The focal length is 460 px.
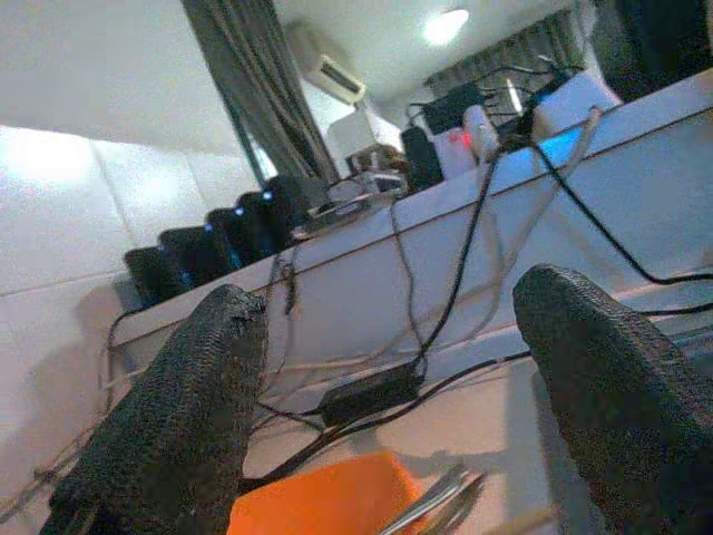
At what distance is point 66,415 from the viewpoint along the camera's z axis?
64.7 centimetres

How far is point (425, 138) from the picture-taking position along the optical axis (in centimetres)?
58.3

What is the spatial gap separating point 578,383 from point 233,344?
0.204ft

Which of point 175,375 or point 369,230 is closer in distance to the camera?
point 175,375

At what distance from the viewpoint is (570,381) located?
0.082 meters

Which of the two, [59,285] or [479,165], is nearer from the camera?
[479,165]

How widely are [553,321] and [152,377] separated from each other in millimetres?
72

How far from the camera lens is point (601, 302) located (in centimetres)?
7.6

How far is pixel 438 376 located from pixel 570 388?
1.619ft

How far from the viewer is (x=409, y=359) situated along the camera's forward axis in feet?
1.874

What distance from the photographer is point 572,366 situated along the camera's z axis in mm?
81

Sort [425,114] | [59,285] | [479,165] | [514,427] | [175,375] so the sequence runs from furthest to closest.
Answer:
[59,285], [425,114], [479,165], [514,427], [175,375]

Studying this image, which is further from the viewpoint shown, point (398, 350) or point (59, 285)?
point (59, 285)

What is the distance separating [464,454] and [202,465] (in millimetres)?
370

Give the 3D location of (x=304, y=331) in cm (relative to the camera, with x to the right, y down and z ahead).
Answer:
(-7.7, 8.7, 62.1)

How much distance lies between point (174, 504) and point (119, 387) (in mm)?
778

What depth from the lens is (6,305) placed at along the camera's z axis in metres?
0.623

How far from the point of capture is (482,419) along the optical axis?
439mm

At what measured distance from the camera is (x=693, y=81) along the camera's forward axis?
0.432 meters

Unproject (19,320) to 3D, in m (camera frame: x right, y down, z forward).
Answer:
(-0.484, 0.073, 0.633)

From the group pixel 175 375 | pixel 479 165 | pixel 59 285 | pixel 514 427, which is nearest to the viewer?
pixel 175 375

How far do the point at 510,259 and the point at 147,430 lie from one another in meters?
0.493

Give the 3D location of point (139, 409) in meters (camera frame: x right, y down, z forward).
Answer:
(-0.031, 0.020, 0.063)
